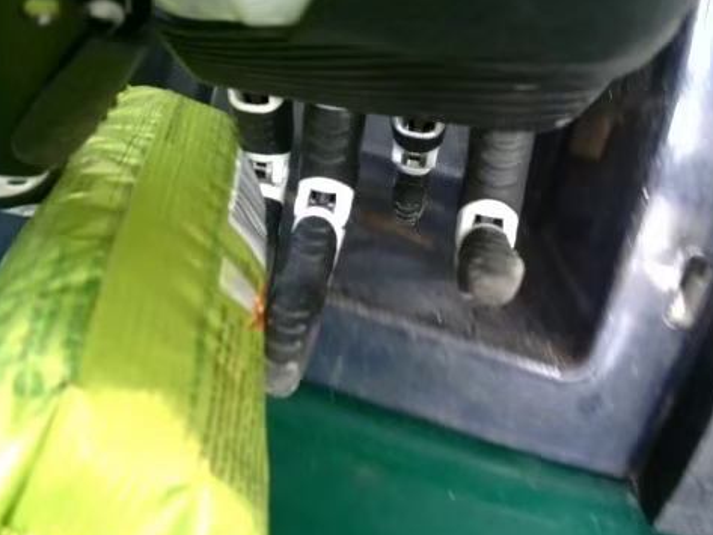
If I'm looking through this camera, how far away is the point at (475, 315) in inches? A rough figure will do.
The depth at the point at (475, 315) is 9 inches.
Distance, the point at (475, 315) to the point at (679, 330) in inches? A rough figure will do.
From the point at (475, 315) to the point at (679, 330) it is 3 inches.
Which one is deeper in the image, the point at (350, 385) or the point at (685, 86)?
Between the point at (350, 385) and the point at (685, 86), the one that lies farther from the camera is the point at (350, 385).
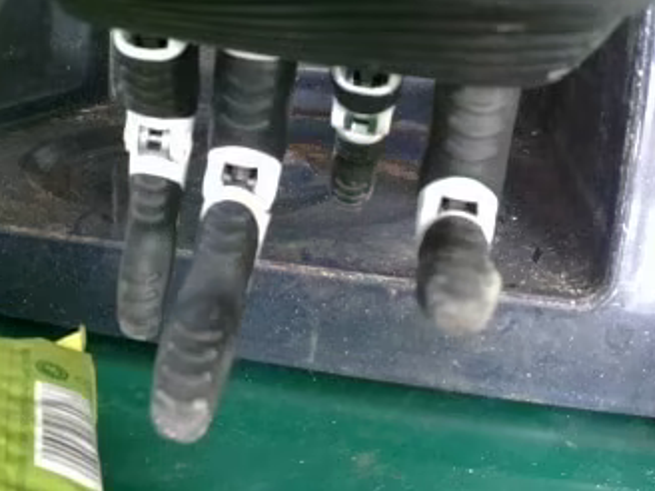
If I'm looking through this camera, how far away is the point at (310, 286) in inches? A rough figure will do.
The depth at the point at (310, 286) is 9 inches.
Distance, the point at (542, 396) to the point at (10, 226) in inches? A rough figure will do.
From the point at (542, 396) to the point at (10, 226) it is 7 inches.
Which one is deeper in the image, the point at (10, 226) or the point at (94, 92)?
Between the point at (10, 226) and the point at (94, 92), the one that lies farther from the camera is the point at (94, 92).
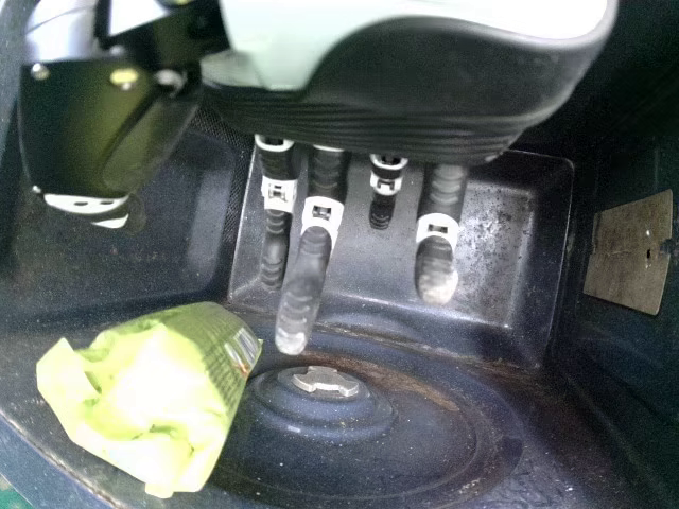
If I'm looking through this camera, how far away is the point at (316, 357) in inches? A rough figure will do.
The depth at the point at (316, 357) is 10 inches.
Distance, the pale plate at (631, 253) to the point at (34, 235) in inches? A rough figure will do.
From the pale plate at (631, 253) to the point at (34, 235) it is 12 inches.
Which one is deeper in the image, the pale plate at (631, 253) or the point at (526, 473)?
Between the pale plate at (631, 253) and the point at (526, 473), the one that lies farther from the camera is the pale plate at (631, 253).
